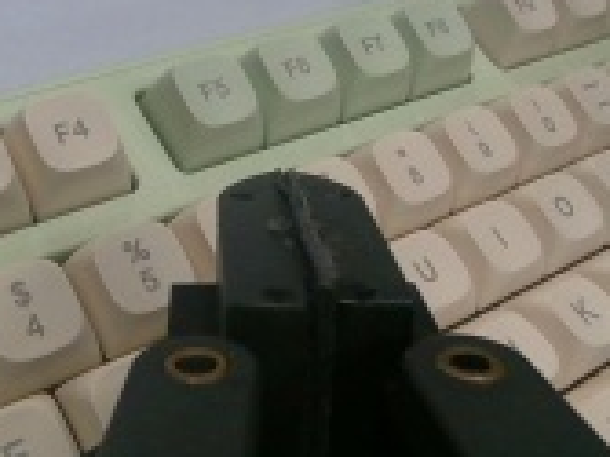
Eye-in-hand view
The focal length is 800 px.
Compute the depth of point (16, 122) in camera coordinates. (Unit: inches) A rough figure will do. Approx. 5in
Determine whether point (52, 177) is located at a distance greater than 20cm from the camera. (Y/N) N
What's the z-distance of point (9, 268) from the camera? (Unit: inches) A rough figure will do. Approx. 4in
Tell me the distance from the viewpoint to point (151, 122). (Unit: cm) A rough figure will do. Approx. 15cm
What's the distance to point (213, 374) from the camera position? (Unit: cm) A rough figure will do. Approx. 7cm
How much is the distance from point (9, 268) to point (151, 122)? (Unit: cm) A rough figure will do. Approx. 5cm
